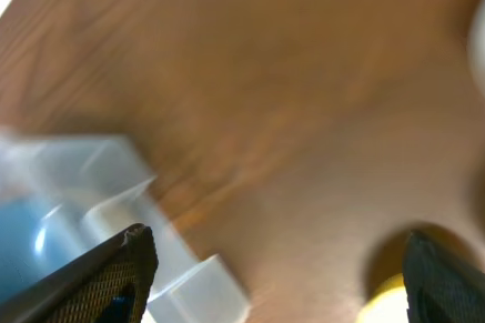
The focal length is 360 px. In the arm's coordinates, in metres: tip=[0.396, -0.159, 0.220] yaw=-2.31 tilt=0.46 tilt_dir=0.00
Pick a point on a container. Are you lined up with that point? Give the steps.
Container: at (90, 177)
Spot straight below the gripper: (360, 143)
Offset right in the image: about -0.244 m
Offset up in the image: about -0.038 m
Image right, in the arm's axes = (cos(yaw), sin(yaw)) = (cos(-2.31), sin(-2.31)) = (-0.674, -0.739)
Image up, in the arm's axes = (-sin(yaw), cos(yaw)) = (0.739, -0.674)
Move = offset right * image right + offset up * image up = -0.244 * (-0.674, -0.739) + (-0.038) * (0.739, -0.674) = (0.136, 0.206) m
Goal = tip + move = (0.396, -0.159) + (0.136, 0.206) = (0.532, 0.047) m
Distance to move = sqrt(0.136^2 + 0.206^2) = 0.247 m
Lined up (within 0.02 m)? 0.247 >= 0.02, so no
